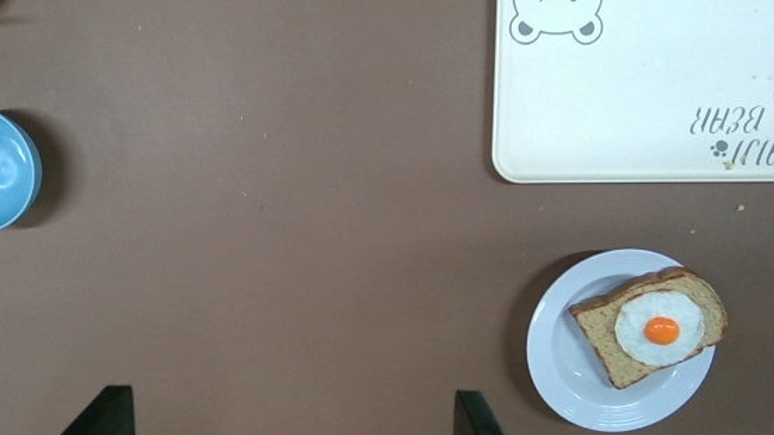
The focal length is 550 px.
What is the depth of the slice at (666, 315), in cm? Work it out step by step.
Real size ~ 14.1 cm
Endpoints: (594, 348), (716, 293)
Apparent size = sqrt((716 - 594)**2 + (348 - 293)**2) = 134 px
Depth = focal length * real size / apparent size = 550 * 14.1 / 134 = 57.9 cm
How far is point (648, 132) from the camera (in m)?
0.619
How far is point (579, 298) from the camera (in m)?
0.625
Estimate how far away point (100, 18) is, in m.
0.593
